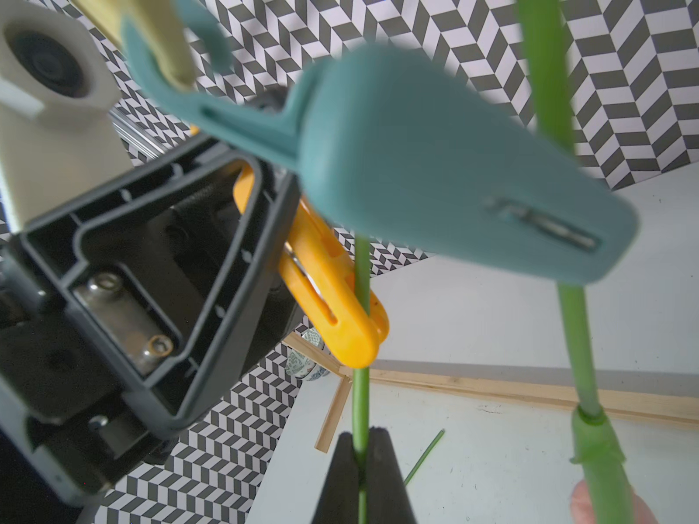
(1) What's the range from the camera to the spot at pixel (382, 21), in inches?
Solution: The camera is 14.0 inches from the spot at pixel (382, 21).
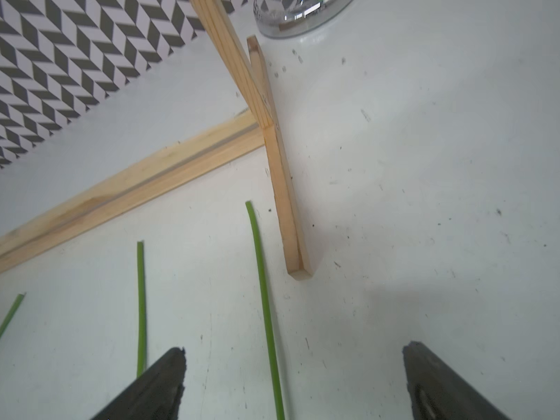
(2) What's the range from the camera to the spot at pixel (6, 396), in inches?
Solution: The camera is 8.5 inches from the spot at pixel (6, 396).
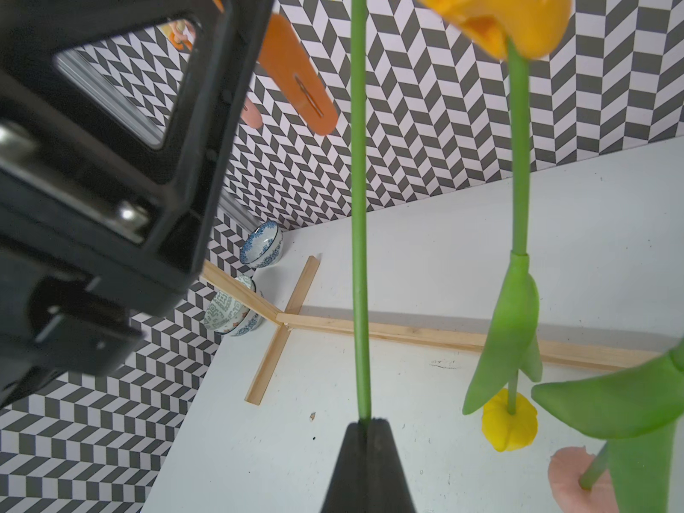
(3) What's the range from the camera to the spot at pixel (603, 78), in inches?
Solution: The camera is 12.3 inches from the spot at pixel (603, 78).
